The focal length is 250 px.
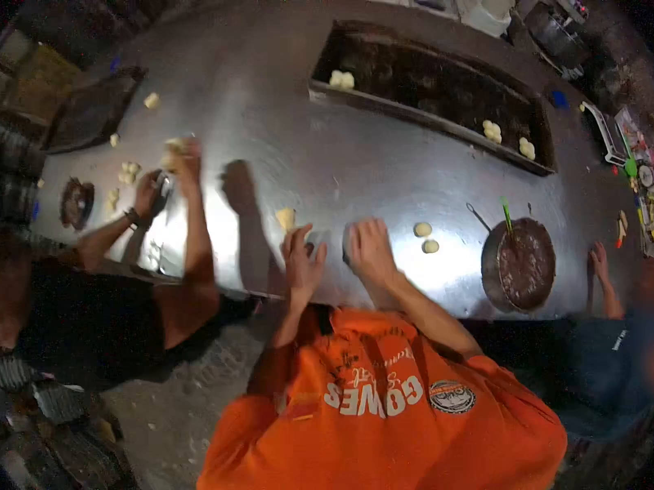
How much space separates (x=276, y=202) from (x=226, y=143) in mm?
241

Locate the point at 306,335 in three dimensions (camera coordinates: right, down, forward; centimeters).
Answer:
(-4.0, 17.7, 47.1)

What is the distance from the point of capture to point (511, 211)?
0.60 m

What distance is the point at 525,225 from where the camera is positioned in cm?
52.6

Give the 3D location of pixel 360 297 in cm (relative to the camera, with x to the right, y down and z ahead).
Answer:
(7.7, 12.1, 56.6)

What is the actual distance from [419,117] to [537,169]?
43.3 centimetres

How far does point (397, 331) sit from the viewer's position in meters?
0.39

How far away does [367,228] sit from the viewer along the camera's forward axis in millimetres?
511

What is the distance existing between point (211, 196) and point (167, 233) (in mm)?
169

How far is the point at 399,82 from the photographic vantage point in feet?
1.92

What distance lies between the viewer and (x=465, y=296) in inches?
21.75

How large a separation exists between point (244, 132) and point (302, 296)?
0.47 m

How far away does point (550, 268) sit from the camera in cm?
53.3

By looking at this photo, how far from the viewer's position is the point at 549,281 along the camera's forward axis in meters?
0.53

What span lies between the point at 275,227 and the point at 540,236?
732 mm

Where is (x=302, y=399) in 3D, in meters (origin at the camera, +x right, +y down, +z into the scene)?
(-0.027, 0.175, 0.246)

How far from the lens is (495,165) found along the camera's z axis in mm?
585
